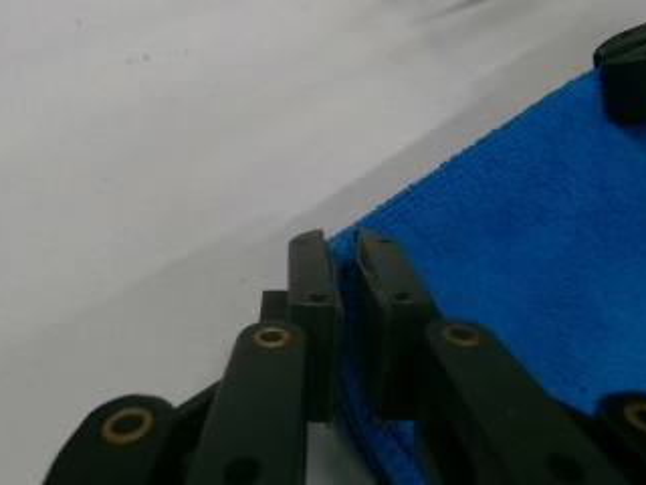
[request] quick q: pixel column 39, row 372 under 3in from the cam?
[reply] no
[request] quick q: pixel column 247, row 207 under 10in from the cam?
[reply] yes
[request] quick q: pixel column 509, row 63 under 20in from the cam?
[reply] yes
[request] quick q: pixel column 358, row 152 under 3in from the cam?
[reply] no
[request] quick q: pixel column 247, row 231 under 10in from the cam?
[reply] yes
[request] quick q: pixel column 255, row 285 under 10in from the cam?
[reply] yes
